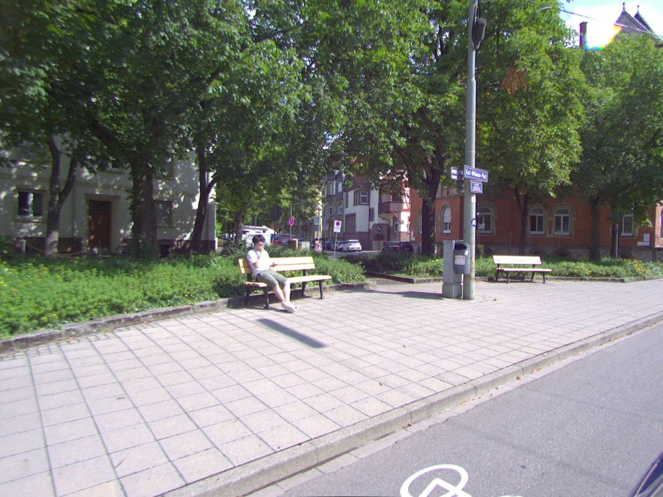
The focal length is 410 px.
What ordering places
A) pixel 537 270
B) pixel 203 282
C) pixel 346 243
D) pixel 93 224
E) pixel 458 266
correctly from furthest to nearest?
pixel 346 243, pixel 93 224, pixel 537 270, pixel 458 266, pixel 203 282

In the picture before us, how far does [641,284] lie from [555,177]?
458cm

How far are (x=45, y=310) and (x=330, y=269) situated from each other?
20.6 ft

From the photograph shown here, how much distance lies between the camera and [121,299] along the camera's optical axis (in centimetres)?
600

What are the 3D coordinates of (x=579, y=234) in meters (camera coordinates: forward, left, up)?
(33.23, -20.61, 1.12)

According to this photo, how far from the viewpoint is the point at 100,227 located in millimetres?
25222

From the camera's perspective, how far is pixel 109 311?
19.2ft

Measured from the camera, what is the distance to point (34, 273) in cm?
683

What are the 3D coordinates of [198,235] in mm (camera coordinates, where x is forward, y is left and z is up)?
(28215, 8933, 824)

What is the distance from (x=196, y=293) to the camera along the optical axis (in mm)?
7273

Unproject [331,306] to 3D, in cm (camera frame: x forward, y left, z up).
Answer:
(766, 0, -104)

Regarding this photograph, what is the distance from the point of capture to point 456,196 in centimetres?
3485

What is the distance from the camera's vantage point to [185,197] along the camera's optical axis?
90.8 ft

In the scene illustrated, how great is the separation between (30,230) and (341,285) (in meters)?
20.1

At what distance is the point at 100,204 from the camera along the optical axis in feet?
82.8

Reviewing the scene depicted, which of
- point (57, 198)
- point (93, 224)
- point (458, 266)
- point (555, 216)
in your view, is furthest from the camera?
point (555, 216)

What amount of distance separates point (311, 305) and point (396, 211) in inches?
1894

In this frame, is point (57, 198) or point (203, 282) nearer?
point (203, 282)

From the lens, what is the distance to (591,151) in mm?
19454

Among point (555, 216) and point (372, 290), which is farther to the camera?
point (555, 216)

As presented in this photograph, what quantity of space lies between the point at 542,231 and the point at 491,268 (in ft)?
78.5

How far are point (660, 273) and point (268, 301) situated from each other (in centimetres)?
1925

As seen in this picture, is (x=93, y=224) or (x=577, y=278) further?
(x=93, y=224)
